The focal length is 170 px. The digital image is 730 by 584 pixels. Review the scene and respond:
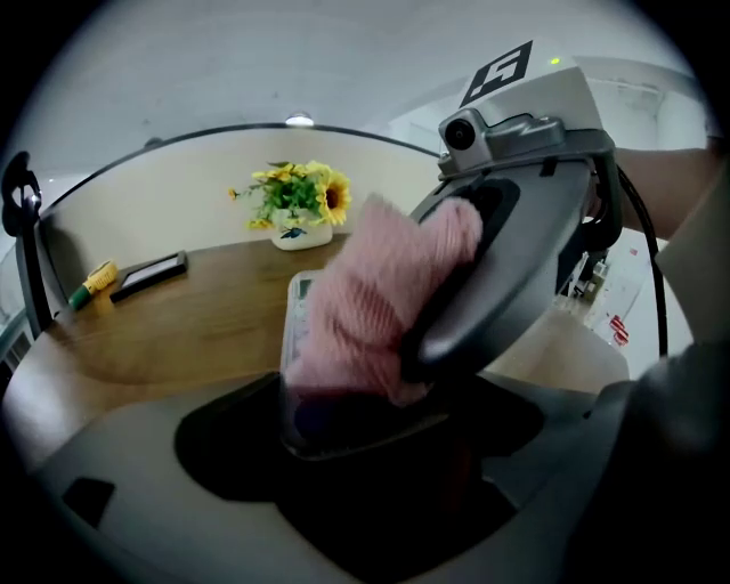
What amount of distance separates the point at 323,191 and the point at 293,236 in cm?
8.6

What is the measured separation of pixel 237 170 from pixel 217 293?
29.3 cm

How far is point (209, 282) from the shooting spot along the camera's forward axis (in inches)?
7.60

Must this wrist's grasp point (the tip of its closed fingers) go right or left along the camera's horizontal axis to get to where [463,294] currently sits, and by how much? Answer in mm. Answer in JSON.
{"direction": "right", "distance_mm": 25}

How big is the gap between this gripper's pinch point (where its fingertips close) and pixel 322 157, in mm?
439

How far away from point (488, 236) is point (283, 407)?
0.11 metres

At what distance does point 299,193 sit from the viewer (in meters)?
0.24

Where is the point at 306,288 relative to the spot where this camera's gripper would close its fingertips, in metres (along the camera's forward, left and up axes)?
(0.044, 0.065, 0.055)

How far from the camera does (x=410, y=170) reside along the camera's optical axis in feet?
1.43

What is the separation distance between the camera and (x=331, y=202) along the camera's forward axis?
0.29 meters

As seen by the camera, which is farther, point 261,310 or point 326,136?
point 326,136

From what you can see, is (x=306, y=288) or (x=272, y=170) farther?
(x=272, y=170)

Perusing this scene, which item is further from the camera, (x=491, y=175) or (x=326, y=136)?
(x=326, y=136)

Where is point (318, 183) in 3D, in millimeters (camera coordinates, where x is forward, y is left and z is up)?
(246, 78, 172)

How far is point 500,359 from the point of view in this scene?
4.88 inches

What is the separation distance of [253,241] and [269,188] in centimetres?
15.4

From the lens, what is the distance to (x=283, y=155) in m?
0.30

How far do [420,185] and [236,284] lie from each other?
0.54 metres

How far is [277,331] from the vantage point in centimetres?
13.6

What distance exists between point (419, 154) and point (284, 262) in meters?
0.48

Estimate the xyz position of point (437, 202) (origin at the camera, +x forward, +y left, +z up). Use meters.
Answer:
(0.108, -0.049, 0.061)

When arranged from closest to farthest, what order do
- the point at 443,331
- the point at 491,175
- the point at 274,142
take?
the point at 443,331 < the point at 491,175 < the point at 274,142

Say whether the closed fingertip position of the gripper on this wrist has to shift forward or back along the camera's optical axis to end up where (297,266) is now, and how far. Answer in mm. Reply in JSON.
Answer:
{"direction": "forward", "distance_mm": 143}

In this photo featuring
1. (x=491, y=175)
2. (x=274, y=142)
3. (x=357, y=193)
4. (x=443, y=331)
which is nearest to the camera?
(x=443, y=331)

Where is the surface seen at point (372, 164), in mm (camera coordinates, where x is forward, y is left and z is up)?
(389, -13, 325)

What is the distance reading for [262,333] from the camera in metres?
0.13

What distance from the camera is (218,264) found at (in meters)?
0.24
